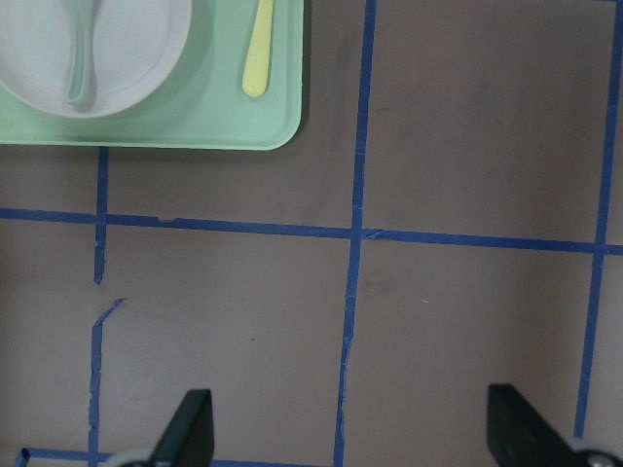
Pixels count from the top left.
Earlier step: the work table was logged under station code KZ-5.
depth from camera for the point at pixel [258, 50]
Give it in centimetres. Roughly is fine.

42

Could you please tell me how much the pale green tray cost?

I can't tell the price of the tray from a photo.

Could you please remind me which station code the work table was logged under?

The work table was logged under station code KZ-5.

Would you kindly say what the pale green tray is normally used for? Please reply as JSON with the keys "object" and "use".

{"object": "pale green tray", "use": "holding and carrying items"}

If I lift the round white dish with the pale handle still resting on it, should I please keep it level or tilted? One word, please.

Level

